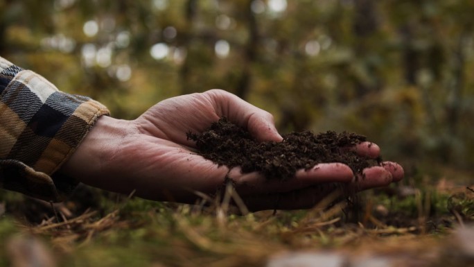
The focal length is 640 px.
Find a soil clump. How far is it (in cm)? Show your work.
Pixel: (277, 153)
Edges: (188, 138), (375, 163)
Span in pixels = sqrt((375 - 188)^2 + (163 - 138)^2) = 189 px
Actual span ≈ 10.5 cm
Depth = focal length * actual span / span in pixels = 640 * 10.5 / 189 = 35.6 cm
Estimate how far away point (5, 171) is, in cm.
36.0
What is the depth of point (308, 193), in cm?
34.4
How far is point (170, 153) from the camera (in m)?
0.36
